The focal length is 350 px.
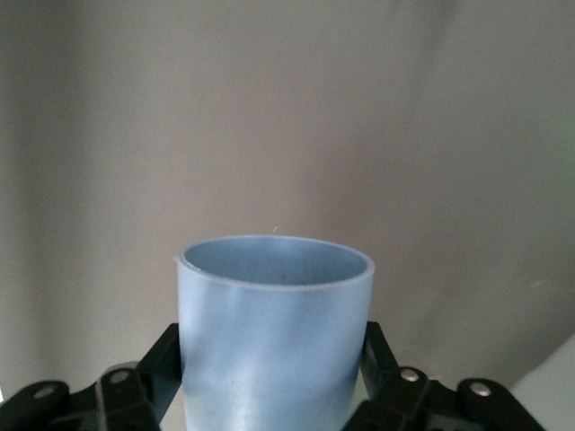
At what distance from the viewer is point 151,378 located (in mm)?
118

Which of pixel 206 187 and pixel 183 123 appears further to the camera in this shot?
pixel 206 187

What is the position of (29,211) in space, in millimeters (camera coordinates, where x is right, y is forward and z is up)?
(-416, 550, 9)

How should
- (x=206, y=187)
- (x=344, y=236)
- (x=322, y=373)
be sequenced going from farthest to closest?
(x=344, y=236) → (x=206, y=187) → (x=322, y=373)

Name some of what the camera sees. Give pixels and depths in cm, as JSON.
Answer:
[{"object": "cup", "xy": [274, 315], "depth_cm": 10.4}]

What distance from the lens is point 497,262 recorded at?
0.64m

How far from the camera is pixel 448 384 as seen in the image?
2.774ft

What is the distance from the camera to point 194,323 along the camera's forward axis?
119mm

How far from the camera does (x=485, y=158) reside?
52.5cm

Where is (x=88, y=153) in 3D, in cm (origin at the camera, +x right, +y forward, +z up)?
(-29.2, 50.1, 9.3)

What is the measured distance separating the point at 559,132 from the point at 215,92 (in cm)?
49.9

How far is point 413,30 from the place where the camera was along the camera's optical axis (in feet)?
1.40

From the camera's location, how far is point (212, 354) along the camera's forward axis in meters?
0.11

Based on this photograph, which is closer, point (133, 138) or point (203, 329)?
point (203, 329)

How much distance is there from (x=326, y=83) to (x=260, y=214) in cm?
22.5

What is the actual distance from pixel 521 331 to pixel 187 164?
767 millimetres

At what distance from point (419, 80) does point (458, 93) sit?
6.1cm

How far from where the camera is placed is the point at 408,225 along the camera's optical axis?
588mm
